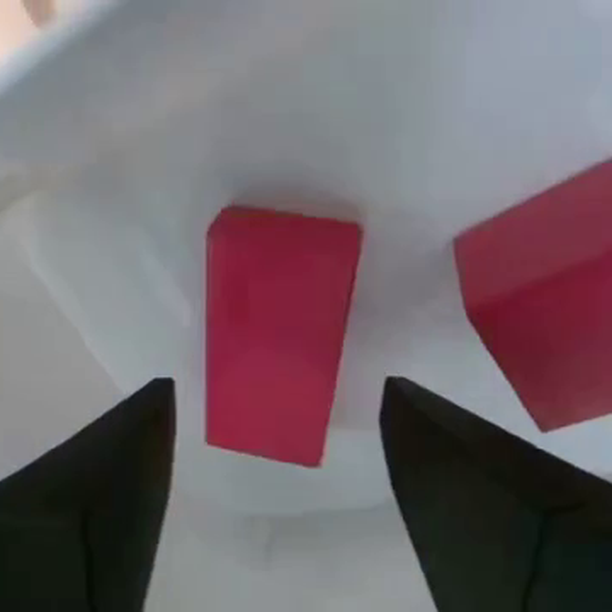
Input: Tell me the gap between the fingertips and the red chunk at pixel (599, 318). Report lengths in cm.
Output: I'd put it at 6 centimetres.
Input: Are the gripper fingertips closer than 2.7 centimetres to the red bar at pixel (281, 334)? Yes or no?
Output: Yes
